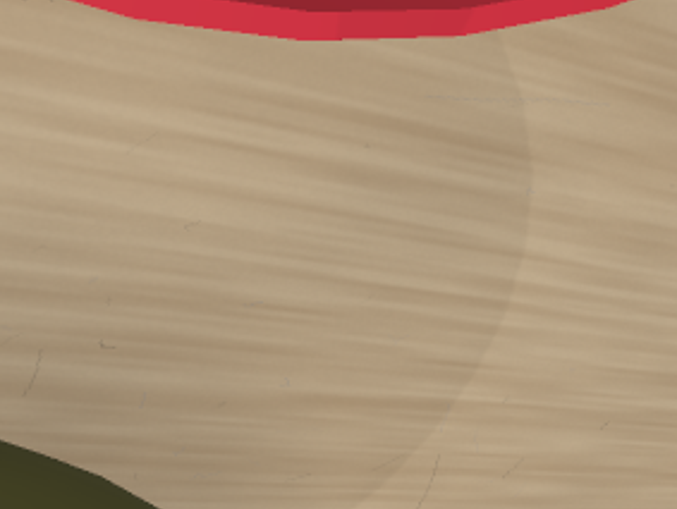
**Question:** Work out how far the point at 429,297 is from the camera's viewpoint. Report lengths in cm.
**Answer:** It's roughly 22.8cm from the lens.

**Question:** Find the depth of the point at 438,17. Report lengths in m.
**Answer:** That's 0.125m.

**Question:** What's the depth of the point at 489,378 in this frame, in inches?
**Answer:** It's about 9.8in away.

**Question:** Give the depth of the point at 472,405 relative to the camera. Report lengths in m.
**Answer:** Its depth is about 0.253m.

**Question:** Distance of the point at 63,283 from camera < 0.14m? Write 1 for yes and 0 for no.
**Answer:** 0

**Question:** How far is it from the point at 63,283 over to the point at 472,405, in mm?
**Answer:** ~88mm

